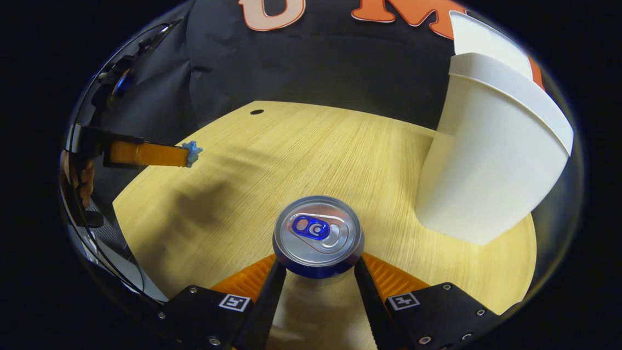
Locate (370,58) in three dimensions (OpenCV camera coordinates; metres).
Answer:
(0.160, -0.372, 0.366)

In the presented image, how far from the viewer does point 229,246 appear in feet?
0.680

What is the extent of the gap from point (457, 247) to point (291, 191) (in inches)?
11.57

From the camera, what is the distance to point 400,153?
342 millimetres

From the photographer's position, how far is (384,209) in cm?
24.5

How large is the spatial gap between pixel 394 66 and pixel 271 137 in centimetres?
40.0

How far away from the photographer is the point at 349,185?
28.3cm

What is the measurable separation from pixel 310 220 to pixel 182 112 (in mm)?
782

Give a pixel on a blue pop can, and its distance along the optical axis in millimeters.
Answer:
[318,234], 112 millimeters

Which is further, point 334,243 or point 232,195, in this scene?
point 232,195

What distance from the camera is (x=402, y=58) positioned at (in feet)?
1.046

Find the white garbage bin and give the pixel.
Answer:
(485, 160)

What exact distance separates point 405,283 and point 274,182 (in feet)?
0.838

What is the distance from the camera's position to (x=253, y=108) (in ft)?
1.818

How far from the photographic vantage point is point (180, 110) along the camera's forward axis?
54.5 centimetres

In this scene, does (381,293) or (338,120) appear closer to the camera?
(381,293)

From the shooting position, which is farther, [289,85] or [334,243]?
[289,85]

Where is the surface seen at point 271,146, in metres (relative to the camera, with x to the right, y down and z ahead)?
(-0.086, -0.071, 0.372)

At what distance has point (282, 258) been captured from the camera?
108 mm
